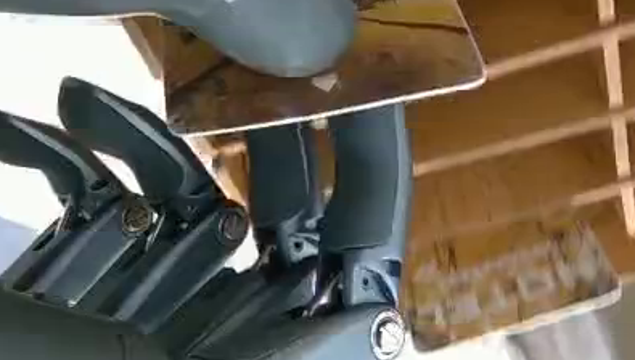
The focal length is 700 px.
which one is more distant the spot at (542, 10) or the spot at (595, 132)
=> the spot at (595, 132)
which one is more distant the spot at (505, 58) or the spot at (558, 158)
=> the spot at (558, 158)
Need depth of the spot at (629, 216) from the camera.
=> 7.9 inches
If I'm looking through this camera, how far away is the spot at (584, 79)?
=> 7.1 inches
From where this photo was taken, how far away is the spot at (520, 315)?
=> 7.0 inches
